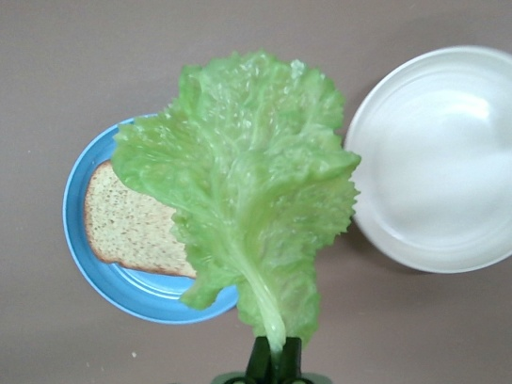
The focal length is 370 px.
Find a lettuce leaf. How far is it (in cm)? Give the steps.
Pixel: (243, 154)
Opposite edges: (193, 66), (318, 307)
Apparent size = √((318 − 193)² + (307 − 66)²) = 271 px
Real size ≈ 12.4 cm
Depth = focal length × real size ÷ apparent size = 370 × 12.4 ÷ 271 = 16.9 cm
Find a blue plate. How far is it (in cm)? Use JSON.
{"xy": [149, 296], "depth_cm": 37.4}
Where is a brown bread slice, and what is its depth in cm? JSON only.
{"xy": [128, 225], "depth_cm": 34.8}
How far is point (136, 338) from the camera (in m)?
0.391
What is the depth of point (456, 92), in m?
0.330
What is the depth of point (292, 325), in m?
0.158
